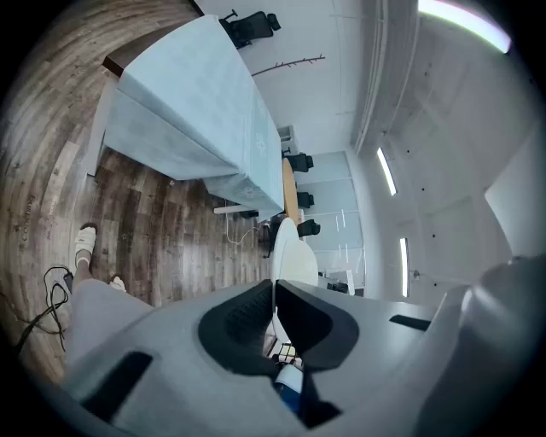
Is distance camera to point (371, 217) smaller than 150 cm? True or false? false
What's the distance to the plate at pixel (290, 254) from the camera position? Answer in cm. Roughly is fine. About 14 cm from the camera.
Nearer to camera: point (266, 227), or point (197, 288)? Point (197, 288) is closer.
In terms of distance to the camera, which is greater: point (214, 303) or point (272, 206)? Point (272, 206) lies farther out.
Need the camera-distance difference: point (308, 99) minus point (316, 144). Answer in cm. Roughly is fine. -146 cm.
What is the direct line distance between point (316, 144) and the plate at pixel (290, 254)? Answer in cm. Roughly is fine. Estimated: 473 cm.
